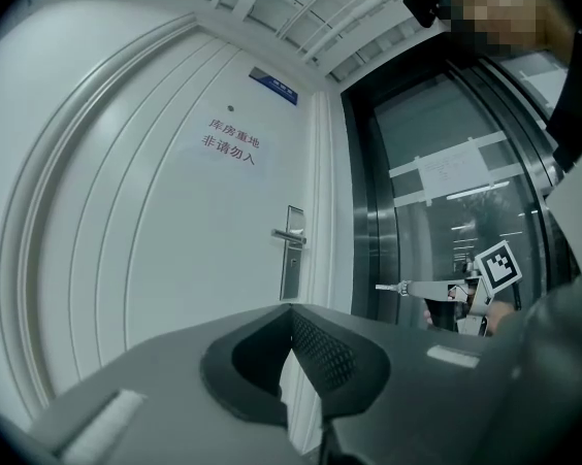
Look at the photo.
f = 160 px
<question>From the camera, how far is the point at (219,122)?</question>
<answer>43.7 cm.</answer>
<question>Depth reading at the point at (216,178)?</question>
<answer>41.9 cm.</answer>
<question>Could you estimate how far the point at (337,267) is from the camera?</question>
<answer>61.1 cm.</answer>
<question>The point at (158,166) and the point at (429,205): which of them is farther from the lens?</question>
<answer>The point at (429,205).</answer>
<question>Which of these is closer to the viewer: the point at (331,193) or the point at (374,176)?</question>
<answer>The point at (331,193).</answer>
